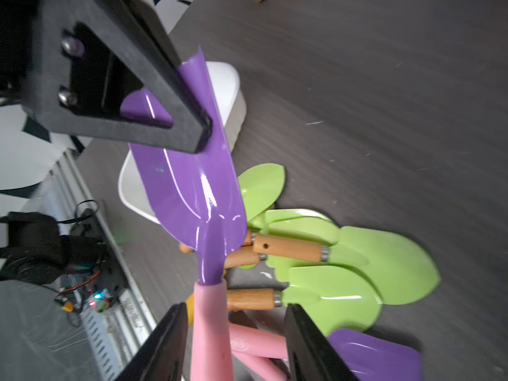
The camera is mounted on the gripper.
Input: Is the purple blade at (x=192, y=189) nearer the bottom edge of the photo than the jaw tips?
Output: No
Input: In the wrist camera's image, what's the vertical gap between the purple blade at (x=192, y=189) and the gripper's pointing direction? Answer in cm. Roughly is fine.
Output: Up: 4 cm
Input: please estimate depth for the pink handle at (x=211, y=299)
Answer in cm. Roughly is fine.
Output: 11 cm
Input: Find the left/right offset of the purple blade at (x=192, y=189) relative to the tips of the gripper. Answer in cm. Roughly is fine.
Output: Left: 3 cm
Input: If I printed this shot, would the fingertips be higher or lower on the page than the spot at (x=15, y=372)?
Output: Higher
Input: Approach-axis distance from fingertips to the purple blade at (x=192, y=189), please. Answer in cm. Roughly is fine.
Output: 4 cm
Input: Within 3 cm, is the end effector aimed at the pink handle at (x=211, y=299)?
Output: Yes
